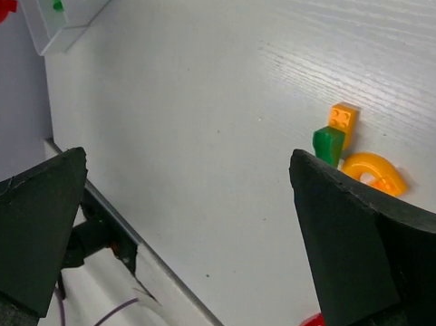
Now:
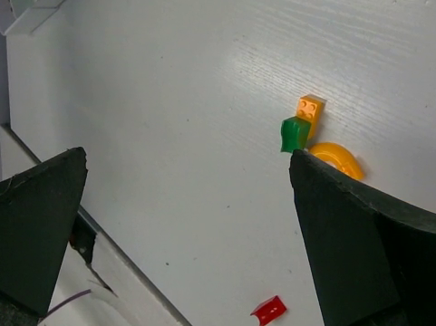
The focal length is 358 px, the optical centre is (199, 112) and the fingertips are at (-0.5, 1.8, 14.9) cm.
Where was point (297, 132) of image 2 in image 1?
[330, 143]
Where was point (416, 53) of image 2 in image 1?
out of view
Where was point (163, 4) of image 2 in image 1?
[186, 16]
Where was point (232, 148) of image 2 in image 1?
[264, 160]
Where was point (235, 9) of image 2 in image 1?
[258, 17]
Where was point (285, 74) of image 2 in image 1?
[315, 82]
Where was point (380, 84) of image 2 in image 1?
[419, 89]
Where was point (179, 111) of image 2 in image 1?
[209, 123]
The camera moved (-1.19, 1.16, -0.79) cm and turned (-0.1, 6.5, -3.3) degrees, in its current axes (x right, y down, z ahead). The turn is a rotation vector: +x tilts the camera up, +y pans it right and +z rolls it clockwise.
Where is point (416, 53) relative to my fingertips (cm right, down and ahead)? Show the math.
Same point in image 1: out of view, so can't triangulate
Depth ≈ 23.1 cm
Right of the camera ≈ 14.2 cm
Down from the camera ≈ -3.8 cm
From the fingertips = (right, down, depth) − fingertips = (14.2, -3.8, 23.1) − (-0.5, 1.8, 14.9) = (14.7, -5.6, 8.2) cm
Is that point where the fingertips would close? no
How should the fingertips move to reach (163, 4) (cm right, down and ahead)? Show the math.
Same point in image 1: (186, 16)
Lens distortion: small
Corrected for the turn = (186, 16) rotated by (0.1, -6.5, 3.3) degrees = (151, 13)
Parallax in x = 151 − 163 = -12 px
Pixels from centre = 151 − 199 = -48 px
Depth = (focal length × move right − pixels from centre × move ahead) ÷ parallax = (358 × (-1.19) − (-48) × (-0.79)) ÷ (-12) = (-426.02 − 37.92) ÷ (-12) = -463.94 ÷ (-12) = 38.7 cm
Right of the camera = (x − centre x) × depth ÷ focal length = (163 − 199) × 38.7 ÷ 358 = -3.9 cm
Down from the camera = (y − centre y) × depth ÷ focal length = (4 − 112) × 38.7 ÷ 358 = -11.7 cm
From the fingertips = (right, down, depth) − fingertips = (-3.9, -11.7, 38.7) − (-0.5, 1.8, 14.9) = (-3.4, -13.5, 23.8) cm
Is that point where the fingertips would close? no
